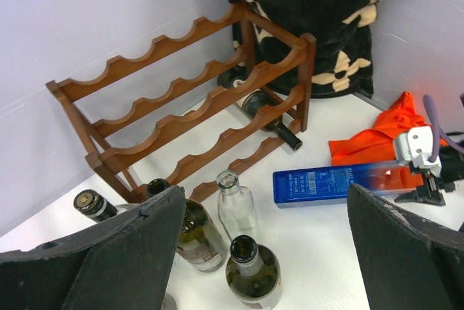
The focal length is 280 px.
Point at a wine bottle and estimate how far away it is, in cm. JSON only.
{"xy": [253, 271], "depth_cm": 32.1}
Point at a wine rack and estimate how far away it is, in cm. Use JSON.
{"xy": [109, 161], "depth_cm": 39.9}
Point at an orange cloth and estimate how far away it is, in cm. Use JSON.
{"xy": [369, 146], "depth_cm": 61.7}
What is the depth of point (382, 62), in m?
0.750
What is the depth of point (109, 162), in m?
0.400
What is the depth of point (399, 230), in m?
0.090
